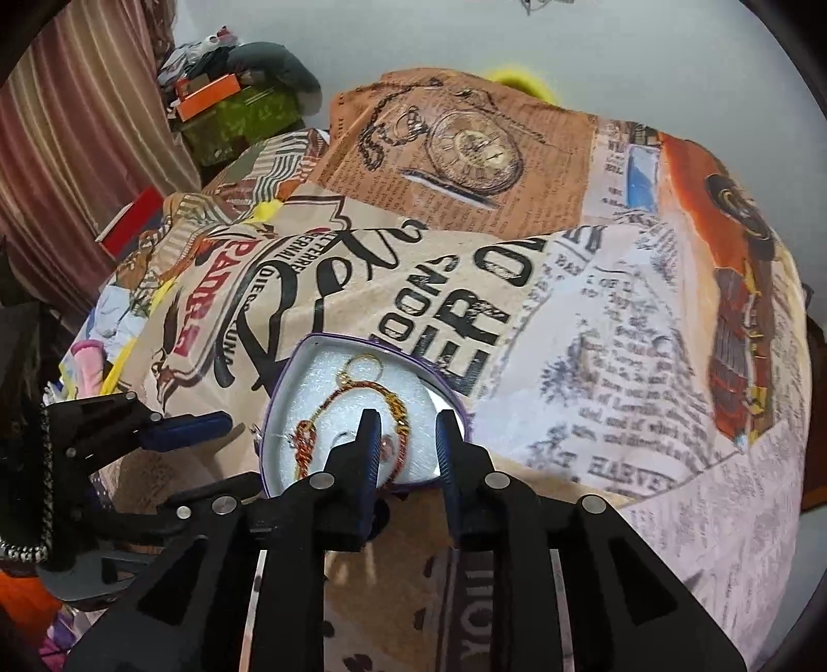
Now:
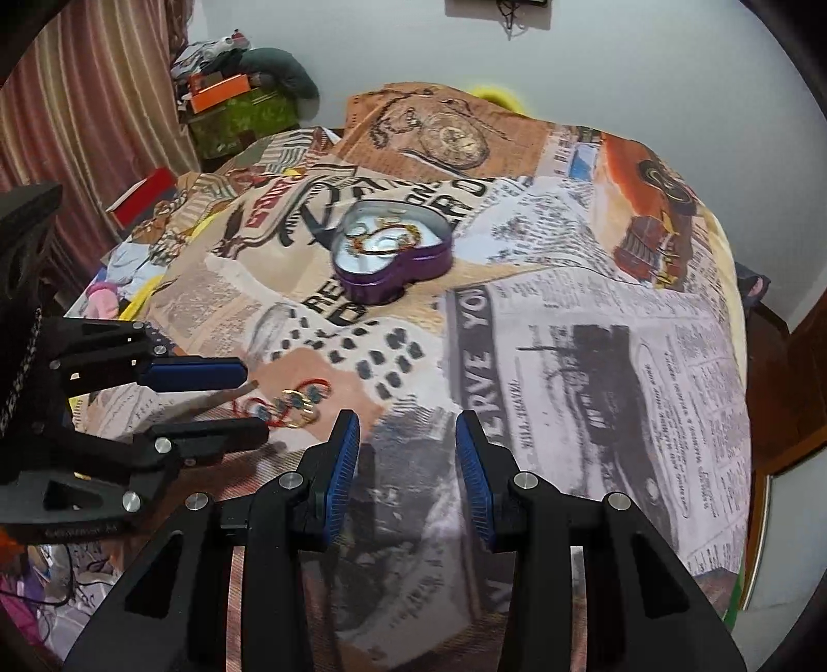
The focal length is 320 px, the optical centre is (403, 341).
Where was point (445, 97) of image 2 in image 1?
[460, 87]
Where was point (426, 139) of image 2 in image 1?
[436, 151]
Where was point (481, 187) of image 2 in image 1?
[523, 266]
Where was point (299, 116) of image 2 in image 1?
[301, 111]
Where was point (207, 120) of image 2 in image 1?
[199, 127]
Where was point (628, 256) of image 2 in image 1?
[723, 377]
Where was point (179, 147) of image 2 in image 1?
[174, 156]
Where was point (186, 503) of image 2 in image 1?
on the gripper
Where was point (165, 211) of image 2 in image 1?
[147, 245]
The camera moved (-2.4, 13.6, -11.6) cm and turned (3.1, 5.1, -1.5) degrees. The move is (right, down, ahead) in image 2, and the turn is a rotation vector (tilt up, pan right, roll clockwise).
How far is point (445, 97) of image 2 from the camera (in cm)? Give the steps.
In image 1: (460, 87)
Lens distortion: too large to triangulate
Depth by eye ≈ 50.3 cm
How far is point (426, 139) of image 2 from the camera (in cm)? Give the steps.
In image 1: (436, 151)
Lens distortion: too large to triangulate
Depth by eye ≈ 47.7 cm
